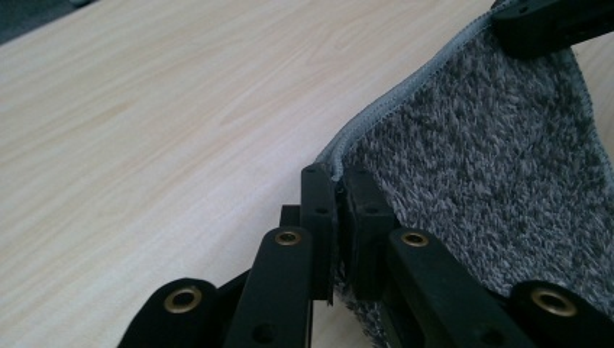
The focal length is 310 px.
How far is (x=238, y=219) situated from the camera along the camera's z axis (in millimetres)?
168

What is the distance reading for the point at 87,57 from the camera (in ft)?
0.74

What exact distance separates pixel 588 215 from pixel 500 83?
86 mm

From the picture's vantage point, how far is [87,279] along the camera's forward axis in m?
0.15

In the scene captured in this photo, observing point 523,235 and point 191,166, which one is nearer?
point 523,235

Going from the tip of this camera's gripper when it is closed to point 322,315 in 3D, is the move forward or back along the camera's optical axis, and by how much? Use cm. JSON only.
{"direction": "forward", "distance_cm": 3.3}

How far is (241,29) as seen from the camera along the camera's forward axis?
0.783 ft

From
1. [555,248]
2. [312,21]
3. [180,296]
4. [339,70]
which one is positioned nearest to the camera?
[180,296]

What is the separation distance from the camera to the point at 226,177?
0.591 feet

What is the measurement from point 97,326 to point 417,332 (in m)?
0.15

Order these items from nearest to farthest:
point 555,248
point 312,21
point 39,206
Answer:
point 555,248, point 39,206, point 312,21

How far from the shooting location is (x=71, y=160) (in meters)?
0.19

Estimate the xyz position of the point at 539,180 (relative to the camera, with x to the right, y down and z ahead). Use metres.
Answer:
(0.120, 0.004, 0.160)

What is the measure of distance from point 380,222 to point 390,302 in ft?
0.06

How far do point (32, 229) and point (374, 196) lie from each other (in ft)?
0.61

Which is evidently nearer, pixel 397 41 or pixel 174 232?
pixel 174 232

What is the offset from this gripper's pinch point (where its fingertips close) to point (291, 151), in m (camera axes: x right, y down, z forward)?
(-0.019, -0.020, 0.075)

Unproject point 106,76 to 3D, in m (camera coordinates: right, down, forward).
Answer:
(-0.139, -0.068, 0.217)

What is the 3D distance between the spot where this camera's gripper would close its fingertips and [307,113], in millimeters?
99

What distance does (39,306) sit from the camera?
0.488ft

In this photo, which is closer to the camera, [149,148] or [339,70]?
[149,148]

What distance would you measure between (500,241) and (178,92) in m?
0.21

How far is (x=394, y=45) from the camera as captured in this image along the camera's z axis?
0.751ft

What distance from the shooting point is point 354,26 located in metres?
0.24

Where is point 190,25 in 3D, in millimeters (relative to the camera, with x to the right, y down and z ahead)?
(-89, -114, 241)

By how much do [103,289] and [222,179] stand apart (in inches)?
3.11

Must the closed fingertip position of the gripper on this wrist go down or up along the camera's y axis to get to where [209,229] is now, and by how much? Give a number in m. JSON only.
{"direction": "down", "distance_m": 0.023}
